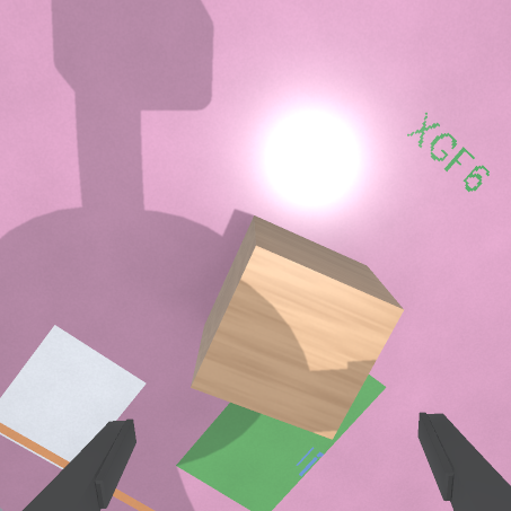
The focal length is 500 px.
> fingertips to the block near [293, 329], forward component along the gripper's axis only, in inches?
roughly 0.5 inches
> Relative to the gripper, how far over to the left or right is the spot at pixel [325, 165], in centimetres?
1.4 centimetres right
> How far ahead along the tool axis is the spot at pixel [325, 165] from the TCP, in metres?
roughly 0.054 metres
